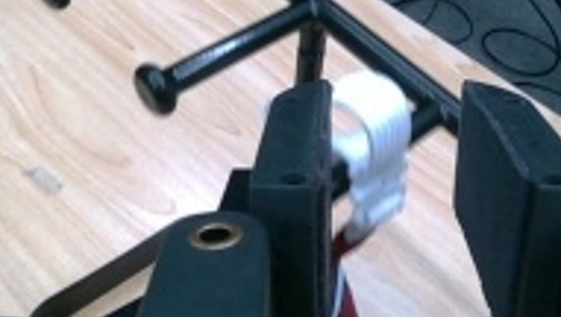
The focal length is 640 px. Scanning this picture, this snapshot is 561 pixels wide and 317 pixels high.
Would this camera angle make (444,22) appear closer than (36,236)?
No

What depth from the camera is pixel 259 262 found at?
6.7 centimetres

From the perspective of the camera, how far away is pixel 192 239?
72mm

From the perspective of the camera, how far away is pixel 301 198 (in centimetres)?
7.5

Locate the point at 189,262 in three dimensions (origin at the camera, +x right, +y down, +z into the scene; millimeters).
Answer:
(-9, 11, 68)

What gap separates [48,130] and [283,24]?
251mm

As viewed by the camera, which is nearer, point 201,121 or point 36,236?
point 36,236

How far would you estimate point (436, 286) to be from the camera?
33.1 cm

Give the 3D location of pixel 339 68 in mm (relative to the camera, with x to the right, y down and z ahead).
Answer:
(41, -61, 431)

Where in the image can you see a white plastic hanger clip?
(374, 142)

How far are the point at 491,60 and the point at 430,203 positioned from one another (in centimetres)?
117.6

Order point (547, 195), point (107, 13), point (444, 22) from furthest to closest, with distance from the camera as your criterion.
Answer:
point (444, 22) → point (107, 13) → point (547, 195)

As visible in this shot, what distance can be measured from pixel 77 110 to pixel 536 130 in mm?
338

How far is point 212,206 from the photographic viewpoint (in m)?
0.353

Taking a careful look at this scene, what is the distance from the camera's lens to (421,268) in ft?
1.107

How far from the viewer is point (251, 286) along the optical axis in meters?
0.064

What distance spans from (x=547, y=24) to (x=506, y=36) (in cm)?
13.6

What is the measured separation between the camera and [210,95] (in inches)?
15.88
